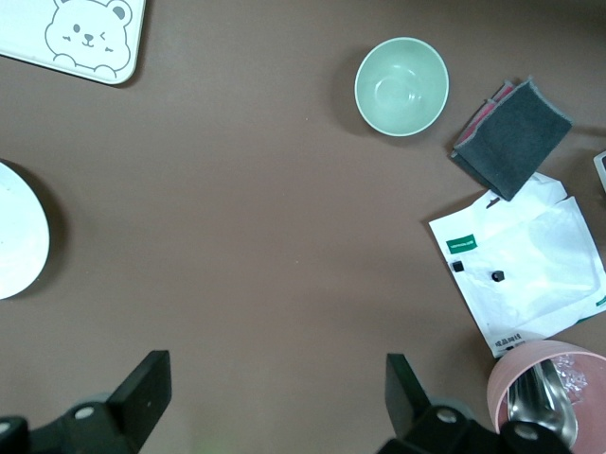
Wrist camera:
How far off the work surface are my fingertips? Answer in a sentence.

The drop is 39.8cm.

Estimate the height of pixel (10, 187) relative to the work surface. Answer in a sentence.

Its height is 1.7cm.

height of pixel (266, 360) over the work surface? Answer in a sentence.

It's 0.0cm up.

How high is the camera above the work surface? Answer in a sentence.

It's 54.5cm up.

